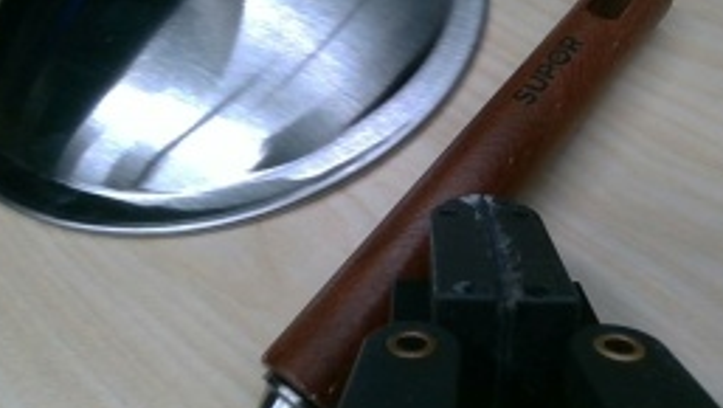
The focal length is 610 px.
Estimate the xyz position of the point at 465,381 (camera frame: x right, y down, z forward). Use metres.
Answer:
(0.012, 0.021, 0.072)

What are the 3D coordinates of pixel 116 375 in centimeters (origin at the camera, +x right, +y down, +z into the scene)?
(-4.6, 3.3, 12.2)

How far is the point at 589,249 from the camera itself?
4.73 inches

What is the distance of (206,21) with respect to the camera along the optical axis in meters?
0.162

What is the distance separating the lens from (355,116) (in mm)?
143

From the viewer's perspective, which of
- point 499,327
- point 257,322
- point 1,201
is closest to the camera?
point 499,327

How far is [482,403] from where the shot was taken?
72 mm

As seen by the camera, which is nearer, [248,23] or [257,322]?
[257,322]

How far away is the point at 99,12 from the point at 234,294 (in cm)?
9.4

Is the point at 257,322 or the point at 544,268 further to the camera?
the point at 257,322

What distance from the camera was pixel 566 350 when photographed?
0.219 ft

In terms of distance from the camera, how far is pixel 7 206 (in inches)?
5.78

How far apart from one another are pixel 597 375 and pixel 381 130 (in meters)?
0.089

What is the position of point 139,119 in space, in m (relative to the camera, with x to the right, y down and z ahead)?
(-0.052, -0.020, 0.150)

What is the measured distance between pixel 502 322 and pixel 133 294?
0.286ft

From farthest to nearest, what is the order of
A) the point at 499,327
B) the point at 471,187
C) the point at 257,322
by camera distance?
the point at 257,322 → the point at 471,187 → the point at 499,327

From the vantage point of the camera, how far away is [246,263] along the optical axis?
0.131 metres

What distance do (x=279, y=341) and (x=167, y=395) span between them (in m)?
0.039

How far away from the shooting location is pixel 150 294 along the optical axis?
0.130 meters

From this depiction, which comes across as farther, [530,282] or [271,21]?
[271,21]

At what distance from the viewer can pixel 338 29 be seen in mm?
156

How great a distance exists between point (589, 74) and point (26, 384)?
0.131 metres

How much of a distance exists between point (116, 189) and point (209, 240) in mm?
26
